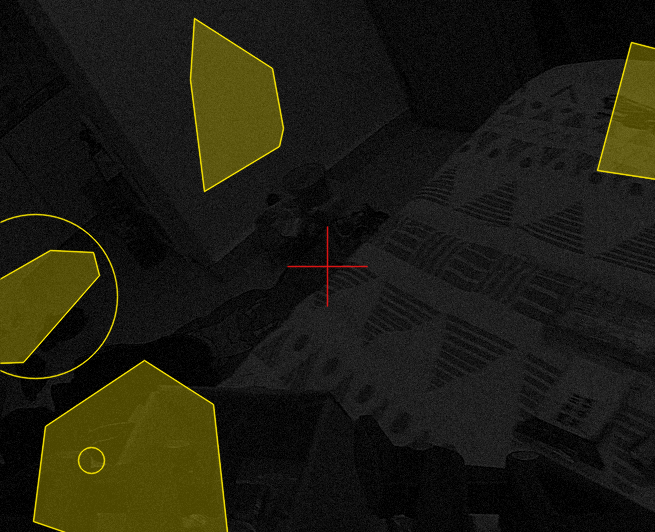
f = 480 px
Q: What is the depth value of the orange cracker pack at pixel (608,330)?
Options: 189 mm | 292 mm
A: 292 mm
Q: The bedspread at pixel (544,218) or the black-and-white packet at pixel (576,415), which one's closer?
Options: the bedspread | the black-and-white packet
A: the black-and-white packet
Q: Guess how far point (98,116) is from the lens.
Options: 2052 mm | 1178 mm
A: 1178 mm
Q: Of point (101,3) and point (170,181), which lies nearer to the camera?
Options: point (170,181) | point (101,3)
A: point (101,3)
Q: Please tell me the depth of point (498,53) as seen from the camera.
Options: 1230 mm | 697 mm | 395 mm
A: 1230 mm
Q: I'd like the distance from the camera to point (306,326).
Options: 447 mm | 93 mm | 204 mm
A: 447 mm
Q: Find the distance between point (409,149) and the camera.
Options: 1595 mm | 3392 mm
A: 1595 mm
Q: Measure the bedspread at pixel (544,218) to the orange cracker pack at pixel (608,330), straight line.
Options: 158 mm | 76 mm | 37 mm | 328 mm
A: 158 mm
